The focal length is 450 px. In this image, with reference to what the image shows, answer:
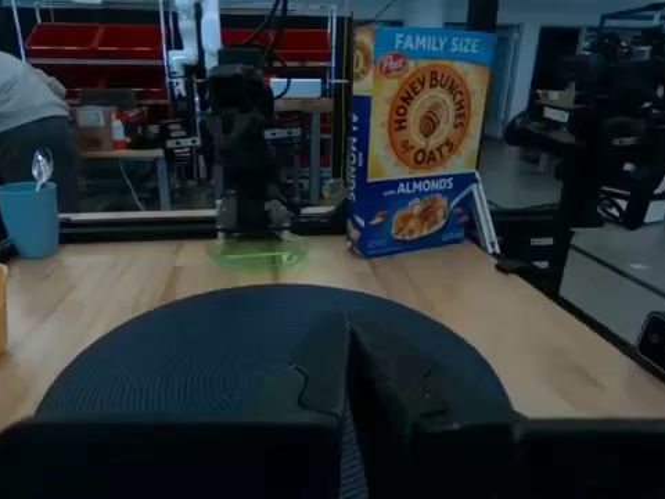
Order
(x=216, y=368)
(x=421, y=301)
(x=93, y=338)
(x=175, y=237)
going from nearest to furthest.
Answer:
(x=216, y=368), (x=93, y=338), (x=421, y=301), (x=175, y=237)

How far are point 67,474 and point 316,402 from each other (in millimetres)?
33

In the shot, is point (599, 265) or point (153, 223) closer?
point (153, 223)

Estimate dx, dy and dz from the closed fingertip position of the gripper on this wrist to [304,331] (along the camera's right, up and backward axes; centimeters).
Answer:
(-3.5, -6.5, -35.2)

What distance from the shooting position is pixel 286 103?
2.534m

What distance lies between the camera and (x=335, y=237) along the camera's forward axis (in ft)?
2.484

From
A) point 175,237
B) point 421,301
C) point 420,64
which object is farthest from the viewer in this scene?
point 175,237

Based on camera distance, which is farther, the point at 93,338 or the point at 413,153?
the point at 413,153

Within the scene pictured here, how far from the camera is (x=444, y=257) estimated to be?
686 mm

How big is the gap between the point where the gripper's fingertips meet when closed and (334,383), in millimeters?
42

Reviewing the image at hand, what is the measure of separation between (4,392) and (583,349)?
534 mm

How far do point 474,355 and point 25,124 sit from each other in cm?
251.1

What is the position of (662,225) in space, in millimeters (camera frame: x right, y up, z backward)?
(2849, 208, -3976)

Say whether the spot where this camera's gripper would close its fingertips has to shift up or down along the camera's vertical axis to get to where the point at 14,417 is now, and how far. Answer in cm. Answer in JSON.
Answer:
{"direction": "down", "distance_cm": 11.1}

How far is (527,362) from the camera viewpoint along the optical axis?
432 millimetres

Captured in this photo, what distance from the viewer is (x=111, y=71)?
12.850 ft

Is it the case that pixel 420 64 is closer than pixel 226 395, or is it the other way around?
pixel 226 395

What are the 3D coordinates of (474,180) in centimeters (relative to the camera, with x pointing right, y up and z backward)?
(22.4, 10.9, -72.3)

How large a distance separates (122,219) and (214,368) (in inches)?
19.01

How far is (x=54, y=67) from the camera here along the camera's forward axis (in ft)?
12.528

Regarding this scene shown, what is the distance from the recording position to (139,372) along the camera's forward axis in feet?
1.275

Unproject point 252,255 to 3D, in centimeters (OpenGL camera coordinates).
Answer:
(-12.0, -1.0, -66.9)

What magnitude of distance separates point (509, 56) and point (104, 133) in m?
3.883

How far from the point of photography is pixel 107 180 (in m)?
3.219

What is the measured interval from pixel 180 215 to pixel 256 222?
165mm

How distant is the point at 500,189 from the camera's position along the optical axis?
4.834 metres

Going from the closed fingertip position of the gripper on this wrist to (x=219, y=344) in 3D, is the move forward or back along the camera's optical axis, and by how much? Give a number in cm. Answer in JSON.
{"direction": "forward", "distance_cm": 32.4}
